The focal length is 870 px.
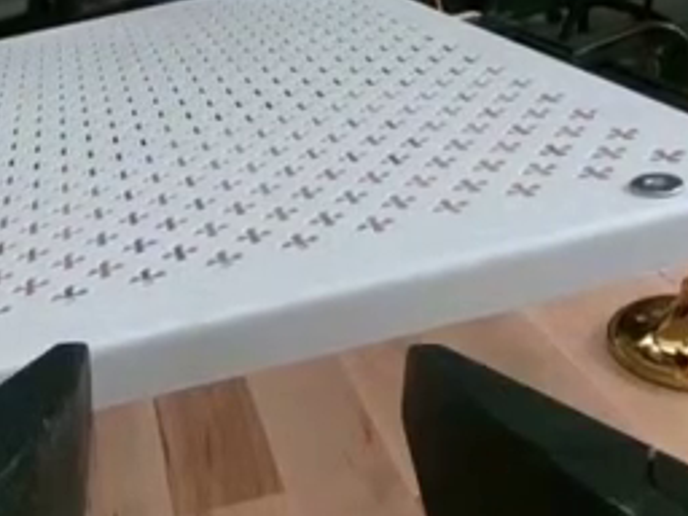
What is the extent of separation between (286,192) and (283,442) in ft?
0.62

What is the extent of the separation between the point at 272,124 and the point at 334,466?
15.9 centimetres

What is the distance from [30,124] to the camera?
0.28m

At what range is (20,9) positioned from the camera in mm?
1078

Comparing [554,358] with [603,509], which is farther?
[554,358]

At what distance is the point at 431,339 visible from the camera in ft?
1.40

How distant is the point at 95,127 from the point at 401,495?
0.18 m

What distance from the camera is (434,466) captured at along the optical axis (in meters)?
0.10

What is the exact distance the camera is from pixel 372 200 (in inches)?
7.69

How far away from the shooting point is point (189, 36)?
14.61 inches

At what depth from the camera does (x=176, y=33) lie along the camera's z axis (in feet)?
1.23

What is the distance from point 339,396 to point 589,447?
1.033ft

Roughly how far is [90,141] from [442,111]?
0.10 m

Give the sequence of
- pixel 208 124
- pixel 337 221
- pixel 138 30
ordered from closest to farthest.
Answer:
pixel 337 221 < pixel 208 124 < pixel 138 30

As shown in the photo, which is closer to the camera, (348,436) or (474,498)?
(474,498)

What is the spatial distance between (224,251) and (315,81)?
0.12m

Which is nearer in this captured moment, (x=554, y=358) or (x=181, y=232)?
(x=181, y=232)

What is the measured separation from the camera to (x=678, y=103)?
1.960 feet

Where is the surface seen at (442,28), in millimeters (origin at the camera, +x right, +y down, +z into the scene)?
(33, -82, 319)

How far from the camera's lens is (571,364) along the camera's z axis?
400mm

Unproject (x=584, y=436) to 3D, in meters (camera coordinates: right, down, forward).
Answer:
(0.021, 0.016, 0.084)

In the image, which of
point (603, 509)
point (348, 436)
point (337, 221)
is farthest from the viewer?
point (348, 436)

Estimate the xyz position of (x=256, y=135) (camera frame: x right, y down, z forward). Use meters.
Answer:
(-0.025, -0.034, 0.244)
